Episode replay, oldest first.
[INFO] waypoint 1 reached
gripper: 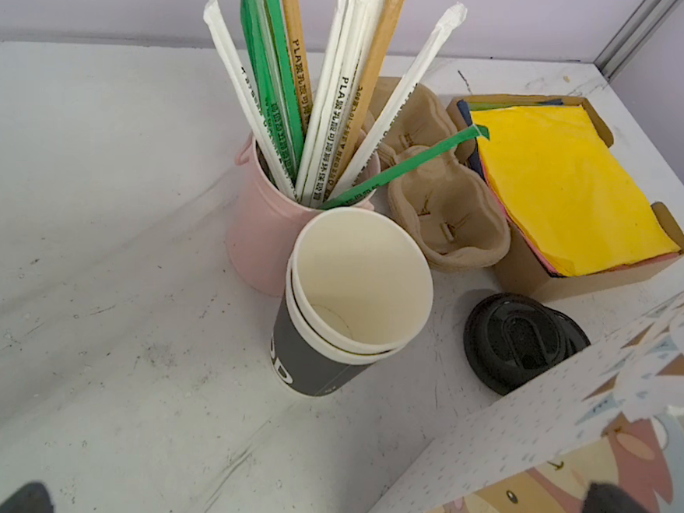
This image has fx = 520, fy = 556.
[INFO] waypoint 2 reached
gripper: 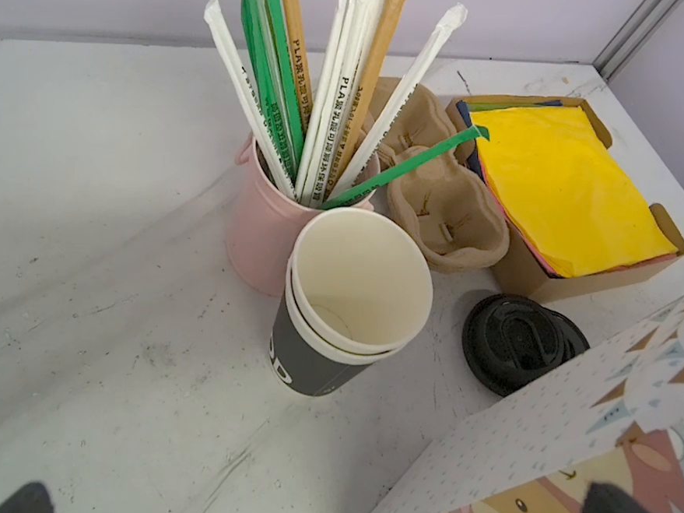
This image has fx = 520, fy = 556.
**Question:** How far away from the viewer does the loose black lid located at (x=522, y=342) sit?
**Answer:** It's 17.9 inches away.

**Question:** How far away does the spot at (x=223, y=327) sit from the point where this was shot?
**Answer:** The camera is 15.8 inches from the spot at (x=223, y=327).

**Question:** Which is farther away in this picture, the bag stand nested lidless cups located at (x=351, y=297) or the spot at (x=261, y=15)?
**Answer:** Probably the bag stand nested lidless cups located at (x=351, y=297).

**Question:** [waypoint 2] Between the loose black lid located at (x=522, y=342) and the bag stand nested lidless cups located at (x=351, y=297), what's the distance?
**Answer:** 6.6 inches or so.

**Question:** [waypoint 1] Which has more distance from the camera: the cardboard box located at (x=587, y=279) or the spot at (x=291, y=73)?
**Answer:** It would be the cardboard box located at (x=587, y=279).

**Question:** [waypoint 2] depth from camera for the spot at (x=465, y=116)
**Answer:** Estimated at 21.0 inches.

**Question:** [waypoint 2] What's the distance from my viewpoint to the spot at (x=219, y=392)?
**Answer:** The depth is 14.9 inches.

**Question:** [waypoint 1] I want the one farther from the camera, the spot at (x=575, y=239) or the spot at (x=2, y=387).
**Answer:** The spot at (x=575, y=239) is further away.

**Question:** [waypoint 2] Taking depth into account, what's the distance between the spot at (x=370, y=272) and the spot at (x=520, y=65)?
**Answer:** Approximately 20.5 inches.

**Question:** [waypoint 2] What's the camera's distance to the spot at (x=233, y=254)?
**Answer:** 16.6 inches, roughly.

